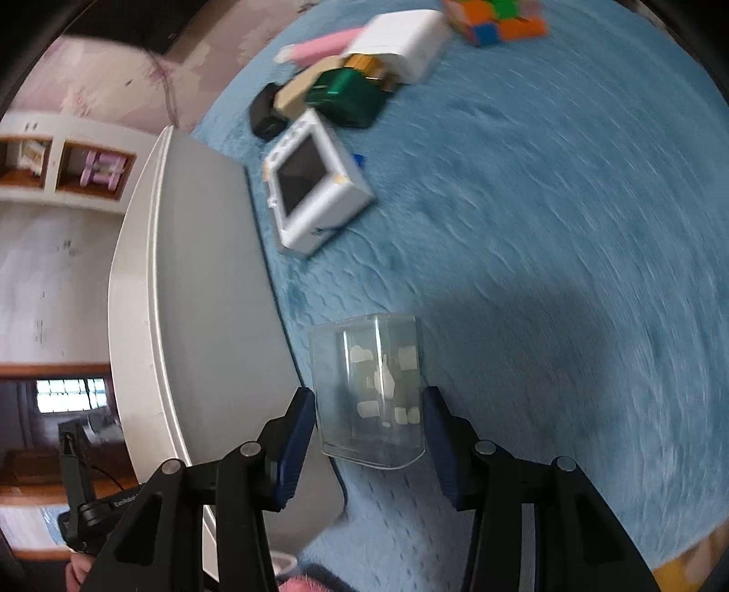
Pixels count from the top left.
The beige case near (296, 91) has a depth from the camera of 13.6 centimetres.
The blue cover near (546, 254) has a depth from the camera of 9.0 centimetres.
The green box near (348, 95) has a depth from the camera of 10.4 centimetres.
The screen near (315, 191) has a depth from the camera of 12.1 centimetres.
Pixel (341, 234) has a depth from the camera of 14.2 centimetres.
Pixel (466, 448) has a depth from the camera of 7.5 centimetres.
